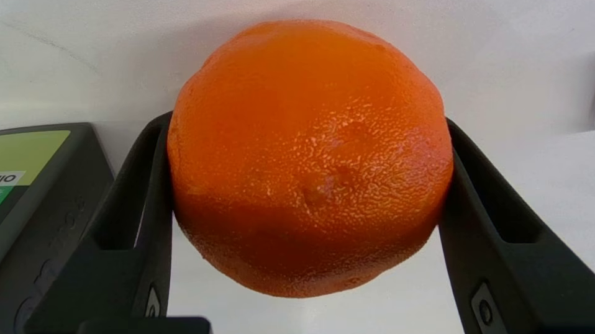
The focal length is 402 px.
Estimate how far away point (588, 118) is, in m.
0.160
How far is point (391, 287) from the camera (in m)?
0.210
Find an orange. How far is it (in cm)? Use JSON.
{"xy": [308, 157], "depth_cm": 7.9}
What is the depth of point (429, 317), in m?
0.226
